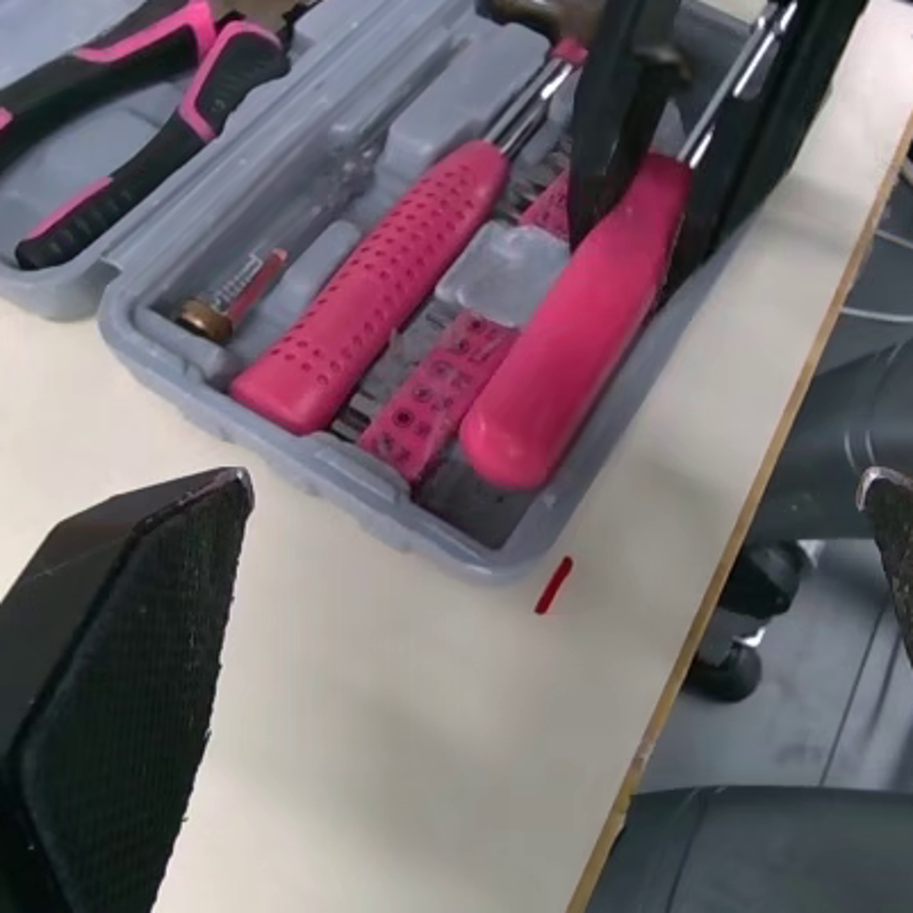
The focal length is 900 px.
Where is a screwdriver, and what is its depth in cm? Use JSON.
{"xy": [303, 379], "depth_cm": 21.2}
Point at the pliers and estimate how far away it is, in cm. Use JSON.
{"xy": [228, 33], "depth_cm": 26.4}
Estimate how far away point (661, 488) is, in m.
0.23
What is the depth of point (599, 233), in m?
0.21
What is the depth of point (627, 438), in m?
0.24
